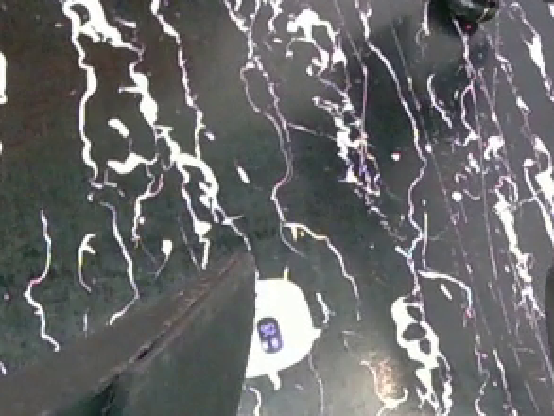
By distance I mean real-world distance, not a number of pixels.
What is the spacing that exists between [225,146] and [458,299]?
16.7cm

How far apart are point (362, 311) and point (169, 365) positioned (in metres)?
0.327

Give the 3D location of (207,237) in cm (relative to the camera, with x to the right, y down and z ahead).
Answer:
(-3.5, 1.5, 40.0)

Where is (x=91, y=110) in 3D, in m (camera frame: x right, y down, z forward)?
(-0.093, -0.051, 0.400)

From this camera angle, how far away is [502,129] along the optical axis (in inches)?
19.69

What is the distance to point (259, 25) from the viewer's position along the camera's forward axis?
1.487 feet

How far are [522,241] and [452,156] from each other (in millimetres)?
74

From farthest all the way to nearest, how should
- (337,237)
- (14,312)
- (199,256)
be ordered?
1. (337,237)
2. (199,256)
3. (14,312)

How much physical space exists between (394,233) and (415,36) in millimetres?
146

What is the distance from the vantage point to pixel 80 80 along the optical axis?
40.3 cm

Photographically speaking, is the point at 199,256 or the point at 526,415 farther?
the point at 526,415

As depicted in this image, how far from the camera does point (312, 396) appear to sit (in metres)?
0.394

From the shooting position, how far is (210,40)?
43.8 centimetres

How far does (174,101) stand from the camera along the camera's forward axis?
1.370 feet

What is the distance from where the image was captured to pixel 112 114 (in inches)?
15.87

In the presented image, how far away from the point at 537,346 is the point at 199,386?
0.388 m

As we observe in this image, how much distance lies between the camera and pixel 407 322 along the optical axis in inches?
16.81

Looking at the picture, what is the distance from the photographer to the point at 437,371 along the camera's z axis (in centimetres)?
42.3

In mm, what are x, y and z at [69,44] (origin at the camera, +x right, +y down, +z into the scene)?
(-107, -86, 407)

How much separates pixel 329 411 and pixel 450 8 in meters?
0.291

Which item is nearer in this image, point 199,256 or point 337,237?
point 199,256

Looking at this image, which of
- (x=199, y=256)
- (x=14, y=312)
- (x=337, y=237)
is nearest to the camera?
(x=14, y=312)
